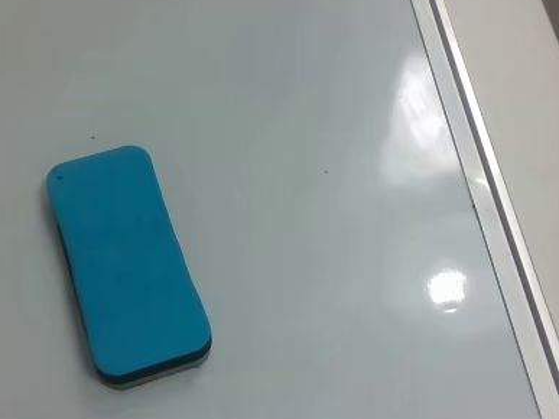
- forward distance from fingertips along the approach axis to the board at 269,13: 41 centimeters
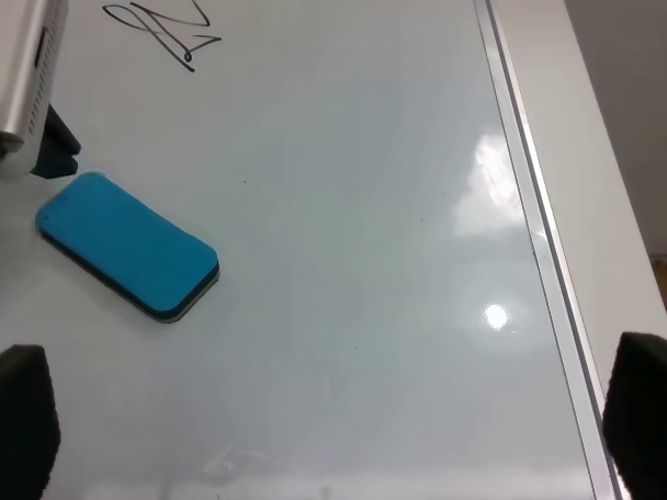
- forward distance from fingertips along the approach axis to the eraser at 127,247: 26 centimeters
